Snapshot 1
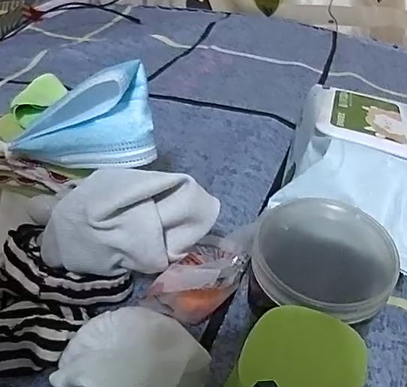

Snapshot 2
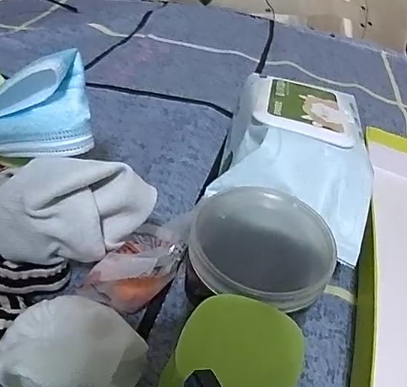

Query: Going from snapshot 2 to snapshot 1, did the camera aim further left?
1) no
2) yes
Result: 2
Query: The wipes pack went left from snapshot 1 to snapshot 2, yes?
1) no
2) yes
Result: 2
